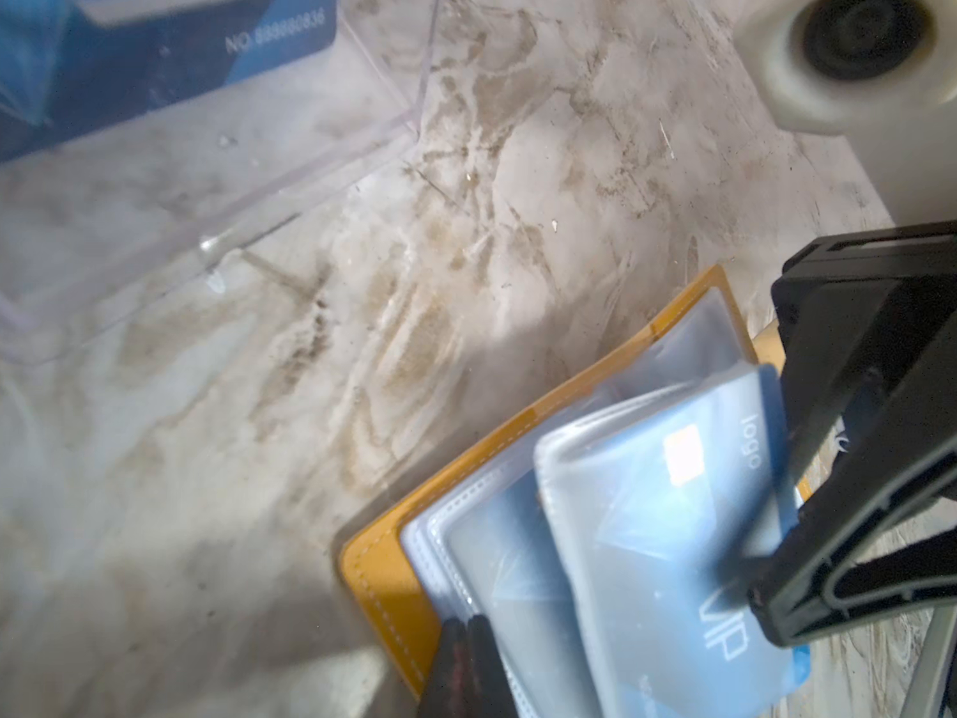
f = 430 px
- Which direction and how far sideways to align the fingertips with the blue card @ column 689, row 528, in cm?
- Just about 4.9cm right.
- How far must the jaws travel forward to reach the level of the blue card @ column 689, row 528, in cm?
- That'd be 0.9cm.
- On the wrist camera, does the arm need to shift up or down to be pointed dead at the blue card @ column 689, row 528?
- Up.
